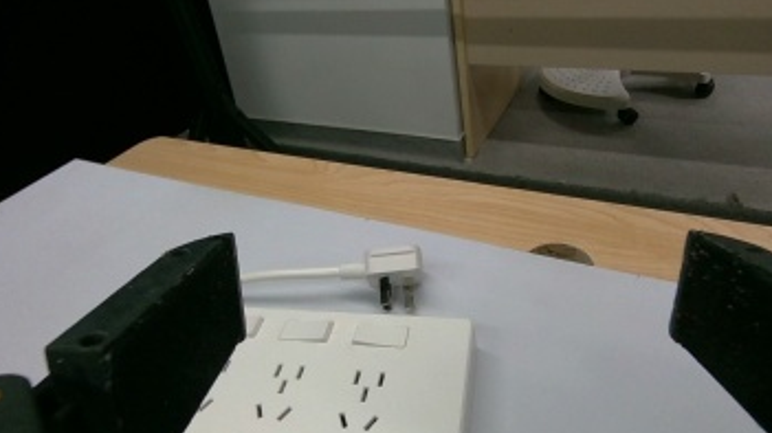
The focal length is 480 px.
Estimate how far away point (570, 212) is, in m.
0.39
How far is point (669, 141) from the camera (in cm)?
152.1
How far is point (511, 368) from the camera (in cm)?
26.0
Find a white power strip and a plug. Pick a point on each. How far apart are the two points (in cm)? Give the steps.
White power strip: at (335, 403), depth ~ 22.9 cm
Plug: at (394, 262), depth ~ 29.0 cm
Gap in the image plane ~ 6.8 cm
Depth gap = 29.0 - 22.9 = 6.1 cm
Distance = sqrt(gap in the image plane**2 + depth gap**2) = sqrt(6.8**2 + 6.1**2) = 9.1 cm
